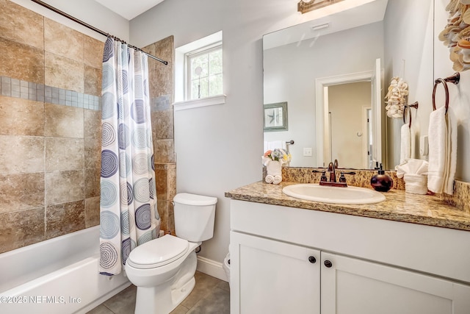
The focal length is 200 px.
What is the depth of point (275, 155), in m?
1.436
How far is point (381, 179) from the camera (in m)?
1.085
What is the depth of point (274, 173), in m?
1.424
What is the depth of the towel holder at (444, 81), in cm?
80.8
